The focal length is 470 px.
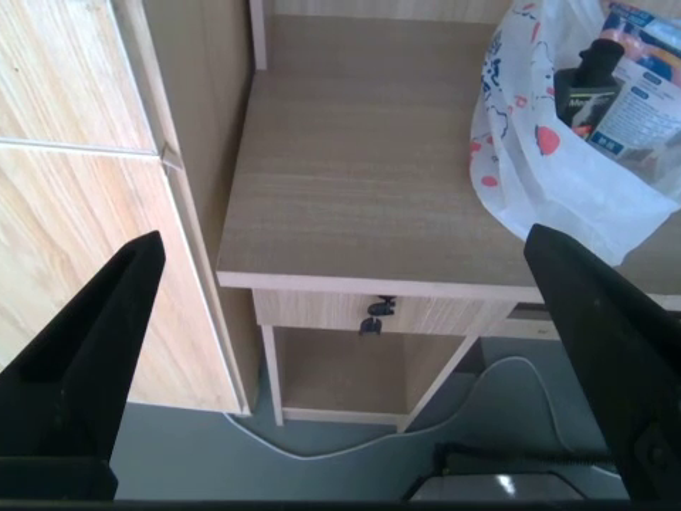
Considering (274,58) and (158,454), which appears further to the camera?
(158,454)

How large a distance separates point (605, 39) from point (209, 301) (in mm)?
497

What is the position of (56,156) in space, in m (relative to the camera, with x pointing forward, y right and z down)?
(0.375, -0.237, -0.082)

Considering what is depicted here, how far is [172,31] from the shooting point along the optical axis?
0.347 metres

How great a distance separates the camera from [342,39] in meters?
0.681

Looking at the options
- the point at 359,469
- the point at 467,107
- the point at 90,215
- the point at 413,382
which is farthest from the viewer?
the point at 359,469

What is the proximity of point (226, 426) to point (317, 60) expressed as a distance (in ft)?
2.539

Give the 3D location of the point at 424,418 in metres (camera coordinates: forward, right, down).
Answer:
(1.073, 0.184, 0.364)

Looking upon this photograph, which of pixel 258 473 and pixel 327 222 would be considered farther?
pixel 258 473

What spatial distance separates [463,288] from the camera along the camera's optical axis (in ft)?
1.512

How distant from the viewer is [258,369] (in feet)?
3.421

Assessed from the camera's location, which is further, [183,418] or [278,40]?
[183,418]

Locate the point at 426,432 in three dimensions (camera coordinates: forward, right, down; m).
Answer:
(1.055, 0.184, 0.389)

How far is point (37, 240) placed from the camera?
1.570 feet

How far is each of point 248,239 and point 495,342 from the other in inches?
35.46

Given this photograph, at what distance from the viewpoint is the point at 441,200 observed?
1.692 ft

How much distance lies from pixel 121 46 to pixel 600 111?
0.468 metres

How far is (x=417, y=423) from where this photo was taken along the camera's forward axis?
1065 mm

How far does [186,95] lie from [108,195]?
11.5 centimetres

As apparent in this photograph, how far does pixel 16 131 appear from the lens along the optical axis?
35.5 centimetres

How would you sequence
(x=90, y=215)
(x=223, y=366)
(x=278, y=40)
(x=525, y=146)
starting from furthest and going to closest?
1. (x=223, y=366)
2. (x=278, y=40)
3. (x=525, y=146)
4. (x=90, y=215)

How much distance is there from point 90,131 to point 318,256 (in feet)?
0.736

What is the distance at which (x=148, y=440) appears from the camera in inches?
38.86
